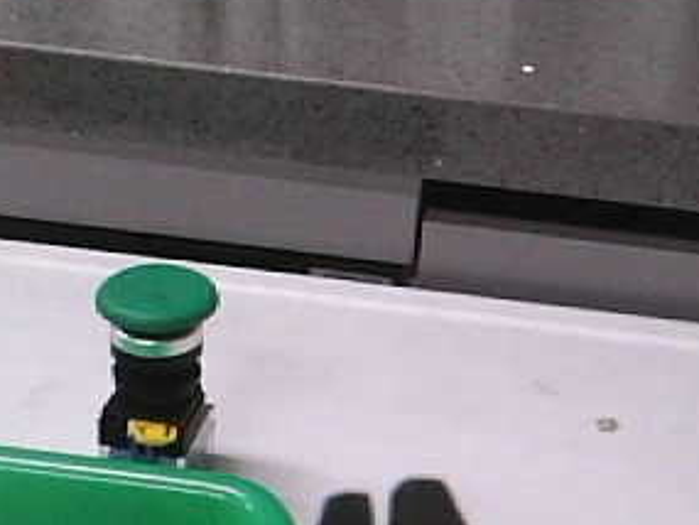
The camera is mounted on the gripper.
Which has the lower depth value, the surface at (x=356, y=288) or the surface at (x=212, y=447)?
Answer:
the surface at (x=212, y=447)
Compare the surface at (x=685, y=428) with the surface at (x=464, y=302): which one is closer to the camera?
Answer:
the surface at (x=685, y=428)
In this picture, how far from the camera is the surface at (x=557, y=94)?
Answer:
52.0 cm
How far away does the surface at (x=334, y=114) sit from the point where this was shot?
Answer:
51.6 cm
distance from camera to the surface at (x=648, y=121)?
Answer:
49.8 cm
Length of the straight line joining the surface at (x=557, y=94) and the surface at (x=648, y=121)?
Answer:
4.3 cm
